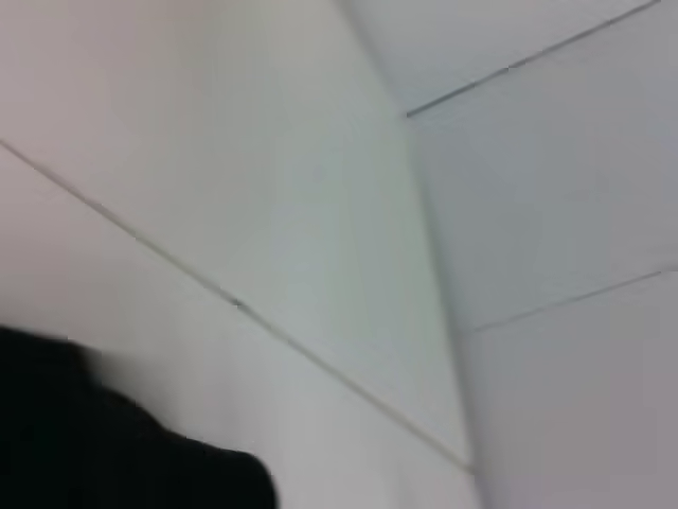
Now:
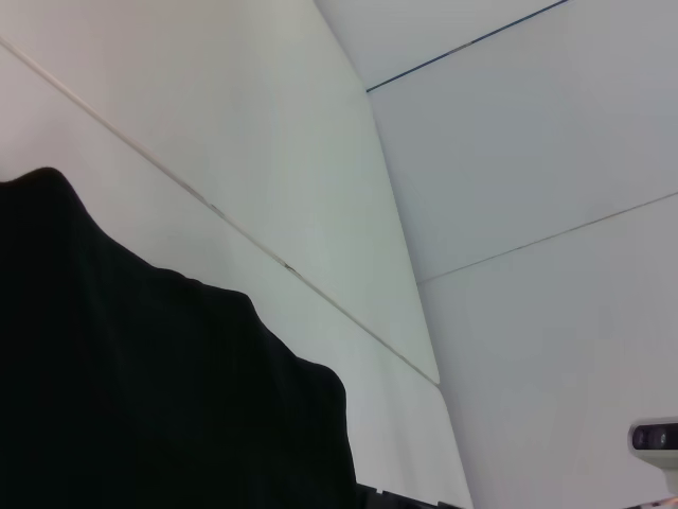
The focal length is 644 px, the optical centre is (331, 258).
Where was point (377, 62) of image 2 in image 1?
[416, 78]
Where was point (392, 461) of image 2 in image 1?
out of view
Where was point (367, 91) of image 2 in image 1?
[406, 116]
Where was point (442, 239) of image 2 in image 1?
[485, 284]
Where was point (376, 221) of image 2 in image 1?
[399, 257]
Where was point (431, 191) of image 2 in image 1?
[474, 227]
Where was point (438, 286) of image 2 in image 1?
[477, 342]
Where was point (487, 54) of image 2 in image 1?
[547, 69]
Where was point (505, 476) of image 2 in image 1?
out of view
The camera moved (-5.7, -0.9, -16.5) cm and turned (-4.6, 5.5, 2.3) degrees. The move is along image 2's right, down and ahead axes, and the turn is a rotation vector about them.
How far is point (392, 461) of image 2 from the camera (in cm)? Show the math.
Same point in image 1: out of view, so can't triangulate
Estimated depth ≈ 61.3 cm
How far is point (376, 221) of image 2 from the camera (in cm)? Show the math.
Same point in image 1: (399, 257)
Lens distortion: small
Without the rotation = (399, 257) rotated by (4.6, -5.5, -2.3) degrees = (336, 204)
Shift in x = 336 - 376 = -40 px
Pixels from centre = 336 - 331 = 5 px
Depth = (focal length × move right - pixels from centre × move ahead) / shift = (644 × (-5.7) - 5 × (-16.5)) / (-40) = (-3670.8 - (-82.5)) / (-40) = -3588.3 / (-40) = 89.7 cm
